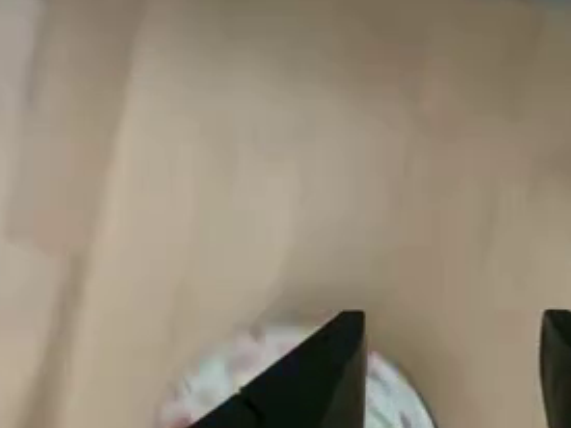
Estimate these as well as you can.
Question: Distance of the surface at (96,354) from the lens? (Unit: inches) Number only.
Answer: 13.8

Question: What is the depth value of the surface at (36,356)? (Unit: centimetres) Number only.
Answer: 35.7

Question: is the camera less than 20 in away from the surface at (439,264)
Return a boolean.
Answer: True

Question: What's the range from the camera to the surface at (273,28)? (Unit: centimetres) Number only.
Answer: 33.8

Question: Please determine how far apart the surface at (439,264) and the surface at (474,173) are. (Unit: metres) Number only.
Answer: 0.048

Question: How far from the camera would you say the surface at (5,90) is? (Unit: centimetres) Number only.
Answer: 36.0

